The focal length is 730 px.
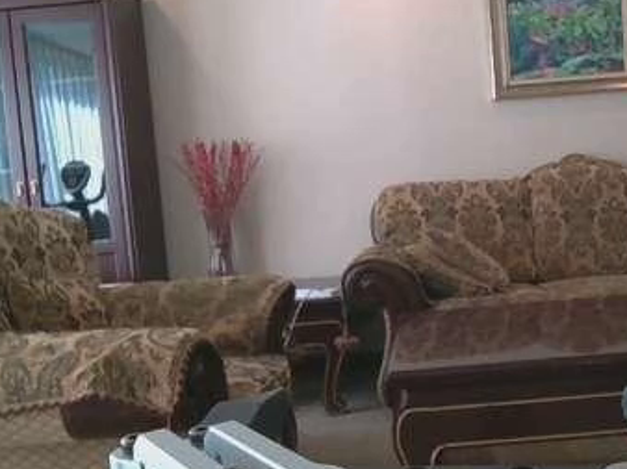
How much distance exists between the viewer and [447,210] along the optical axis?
349.9 cm

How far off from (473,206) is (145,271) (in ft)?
5.360

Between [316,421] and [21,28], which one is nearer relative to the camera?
[316,421]

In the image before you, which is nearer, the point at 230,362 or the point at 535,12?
the point at 230,362

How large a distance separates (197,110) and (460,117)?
54.68 inches

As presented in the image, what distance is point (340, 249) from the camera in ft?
12.752

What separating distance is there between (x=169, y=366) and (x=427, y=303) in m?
1.662

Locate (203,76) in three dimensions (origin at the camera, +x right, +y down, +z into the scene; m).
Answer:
(-0.568, -0.829, 3.963)

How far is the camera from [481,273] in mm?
3028

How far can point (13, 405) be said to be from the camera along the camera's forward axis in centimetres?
153.7

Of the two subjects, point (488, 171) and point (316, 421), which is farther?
point (488, 171)

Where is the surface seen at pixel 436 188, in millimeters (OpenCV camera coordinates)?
(607, -226, 3549)

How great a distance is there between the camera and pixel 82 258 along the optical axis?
2503 millimetres

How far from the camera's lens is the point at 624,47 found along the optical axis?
361.0cm

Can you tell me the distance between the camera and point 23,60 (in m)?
3.643

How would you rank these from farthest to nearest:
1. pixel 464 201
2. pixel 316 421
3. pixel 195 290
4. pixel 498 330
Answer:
1. pixel 464 201
2. pixel 316 421
3. pixel 195 290
4. pixel 498 330

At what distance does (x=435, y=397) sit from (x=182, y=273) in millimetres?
2477

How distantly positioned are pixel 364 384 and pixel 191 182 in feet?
4.640

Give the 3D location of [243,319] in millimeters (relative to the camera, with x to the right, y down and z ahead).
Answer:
(-216, 274, 2392)

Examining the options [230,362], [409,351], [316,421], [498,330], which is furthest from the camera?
[316,421]

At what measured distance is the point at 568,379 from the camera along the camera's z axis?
1665 mm

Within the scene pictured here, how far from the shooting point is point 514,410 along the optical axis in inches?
66.80

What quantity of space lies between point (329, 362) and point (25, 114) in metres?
1.897
